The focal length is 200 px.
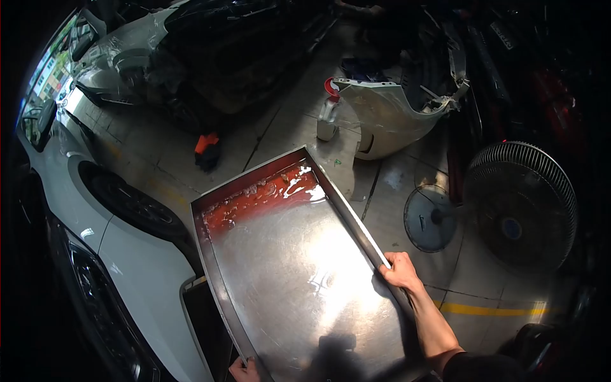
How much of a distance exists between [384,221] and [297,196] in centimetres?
69.4

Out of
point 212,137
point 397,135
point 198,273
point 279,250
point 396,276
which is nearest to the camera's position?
point 396,276

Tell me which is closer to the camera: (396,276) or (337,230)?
(396,276)

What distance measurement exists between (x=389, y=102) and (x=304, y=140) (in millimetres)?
714

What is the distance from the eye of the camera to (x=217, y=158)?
1185 millimetres

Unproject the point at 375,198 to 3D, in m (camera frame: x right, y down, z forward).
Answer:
(0.390, 0.070, 1.180)

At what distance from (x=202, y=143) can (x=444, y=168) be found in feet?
5.72

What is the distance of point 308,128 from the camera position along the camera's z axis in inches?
51.25

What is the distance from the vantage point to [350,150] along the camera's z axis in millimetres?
1261

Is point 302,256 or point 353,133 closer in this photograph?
point 302,256

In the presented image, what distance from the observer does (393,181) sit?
3.969ft

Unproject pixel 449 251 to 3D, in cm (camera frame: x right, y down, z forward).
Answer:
(95.5, 44.9, 106.9)

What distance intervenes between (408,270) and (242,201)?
56.3cm

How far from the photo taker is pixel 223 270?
55.7 centimetres

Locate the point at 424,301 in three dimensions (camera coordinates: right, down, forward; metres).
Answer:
(0.252, 0.256, 0.333)

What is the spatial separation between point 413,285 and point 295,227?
0.39 meters

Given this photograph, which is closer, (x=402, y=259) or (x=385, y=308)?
(x=402, y=259)

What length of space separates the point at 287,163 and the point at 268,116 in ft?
2.44

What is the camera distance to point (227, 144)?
1190 millimetres

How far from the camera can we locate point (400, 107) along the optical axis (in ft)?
2.19

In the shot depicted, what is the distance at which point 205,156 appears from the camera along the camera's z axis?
45.81 inches

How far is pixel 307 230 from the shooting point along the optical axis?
2.000 feet

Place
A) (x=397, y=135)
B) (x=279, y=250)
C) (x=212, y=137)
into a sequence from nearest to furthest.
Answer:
1. (x=279, y=250)
2. (x=397, y=135)
3. (x=212, y=137)
